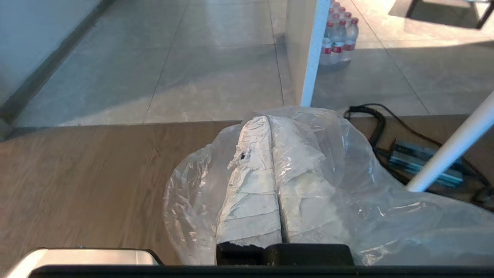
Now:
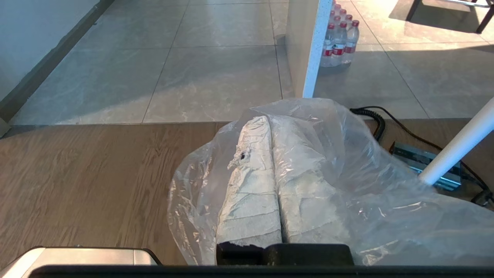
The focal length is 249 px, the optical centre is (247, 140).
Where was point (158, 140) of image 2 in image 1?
[159, 140]
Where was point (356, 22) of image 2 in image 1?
[355, 20]
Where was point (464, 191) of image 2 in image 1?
[466, 188]
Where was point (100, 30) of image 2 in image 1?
[100, 32]
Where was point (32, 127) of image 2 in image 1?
[34, 129]
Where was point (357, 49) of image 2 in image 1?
[357, 47]
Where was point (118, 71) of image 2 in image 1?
[118, 72]
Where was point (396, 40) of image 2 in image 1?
[396, 37]
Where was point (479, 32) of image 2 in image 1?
[479, 28]
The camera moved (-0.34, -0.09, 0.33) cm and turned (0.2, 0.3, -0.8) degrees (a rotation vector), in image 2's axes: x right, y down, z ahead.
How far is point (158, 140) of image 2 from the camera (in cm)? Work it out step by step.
In image 1: (159, 140)
Lens distortion: small
Without the rotation = (159, 140) rotated by (-0.2, -0.3, 0.8) degrees = (158, 140)
Disparity in x = 158 − 158 = 0 px, too small to triangulate
Depth by eye ≈ 98.2 cm
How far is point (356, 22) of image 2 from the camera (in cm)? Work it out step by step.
In image 1: (355, 20)
Lens distortion: small
Without the rotation = (355, 20) rotated by (-0.2, -0.3, 0.8) degrees = (355, 23)
Disparity in x = 355 − 356 = -1 px, too small to triangulate
Depth by eye ≈ 117.1 cm
